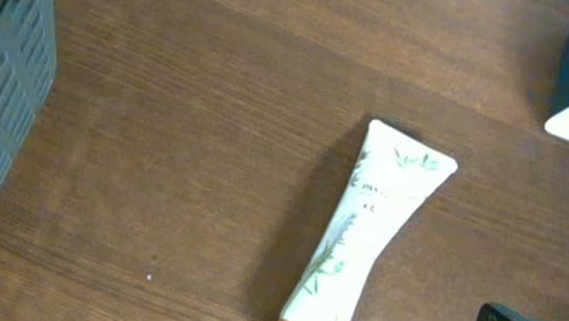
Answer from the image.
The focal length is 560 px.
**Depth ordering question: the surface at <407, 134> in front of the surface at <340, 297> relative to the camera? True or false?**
false

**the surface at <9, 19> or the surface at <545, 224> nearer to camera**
surface at <9, 19>

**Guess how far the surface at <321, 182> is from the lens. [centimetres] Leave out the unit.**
48.7

